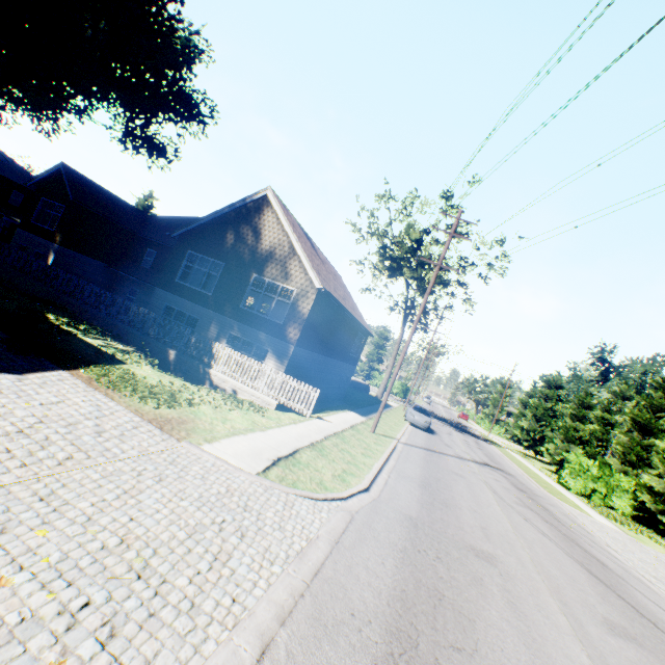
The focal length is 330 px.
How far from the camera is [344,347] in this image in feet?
85.0

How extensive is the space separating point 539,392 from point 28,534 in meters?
53.0

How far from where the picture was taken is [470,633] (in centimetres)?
482

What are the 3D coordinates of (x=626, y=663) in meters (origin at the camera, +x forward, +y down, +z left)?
(5.71, 5.69, -5.05)

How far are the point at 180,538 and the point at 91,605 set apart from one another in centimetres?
128

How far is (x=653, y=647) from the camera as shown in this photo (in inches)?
262

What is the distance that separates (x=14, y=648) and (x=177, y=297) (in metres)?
19.5

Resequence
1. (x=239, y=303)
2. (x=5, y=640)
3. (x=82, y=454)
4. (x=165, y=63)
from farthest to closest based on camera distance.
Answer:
(x=165, y=63), (x=239, y=303), (x=82, y=454), (x=5, y=640)

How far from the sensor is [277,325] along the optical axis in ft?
58.8

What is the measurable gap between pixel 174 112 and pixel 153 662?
117ft

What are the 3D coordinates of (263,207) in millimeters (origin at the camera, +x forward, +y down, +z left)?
(19484, -7337, 4049)

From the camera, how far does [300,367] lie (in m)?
19.3

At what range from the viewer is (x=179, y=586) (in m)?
3.59

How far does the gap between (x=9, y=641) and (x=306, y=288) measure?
16059 mm

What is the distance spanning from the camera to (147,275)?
26.7 metres

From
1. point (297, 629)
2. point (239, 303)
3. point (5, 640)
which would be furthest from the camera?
point (239, 303)

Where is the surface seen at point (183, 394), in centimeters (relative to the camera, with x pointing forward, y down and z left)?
(1020, 190, 458)

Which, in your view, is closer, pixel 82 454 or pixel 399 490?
pixel 82 454

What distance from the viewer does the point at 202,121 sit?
3000cm

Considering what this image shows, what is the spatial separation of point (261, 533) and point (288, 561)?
615 mm

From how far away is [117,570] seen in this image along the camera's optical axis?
345 cm

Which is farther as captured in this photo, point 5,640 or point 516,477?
point 516,477

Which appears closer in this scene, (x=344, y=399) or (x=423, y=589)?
(x=423, y=589)
